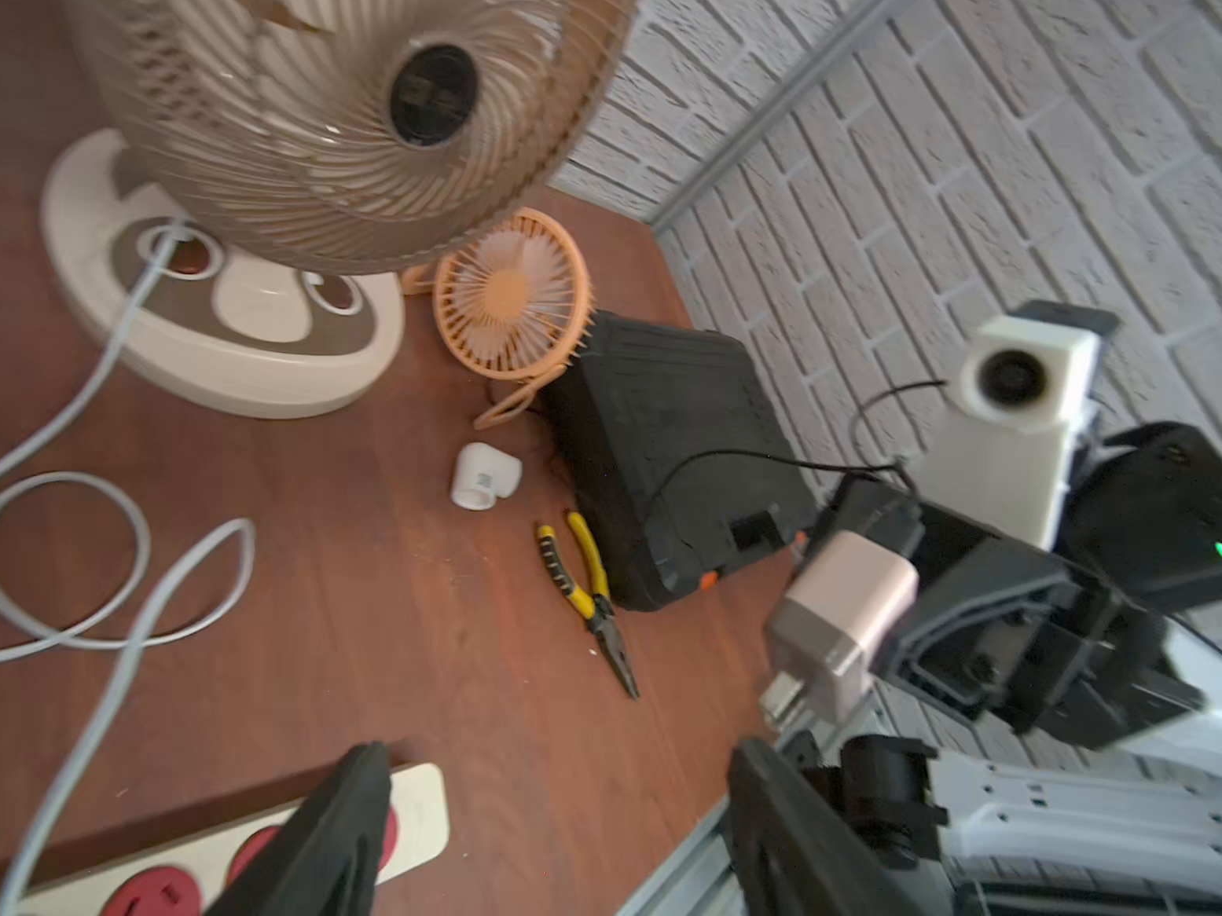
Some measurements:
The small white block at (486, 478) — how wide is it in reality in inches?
2.0 in
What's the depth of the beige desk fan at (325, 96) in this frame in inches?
8.4 in
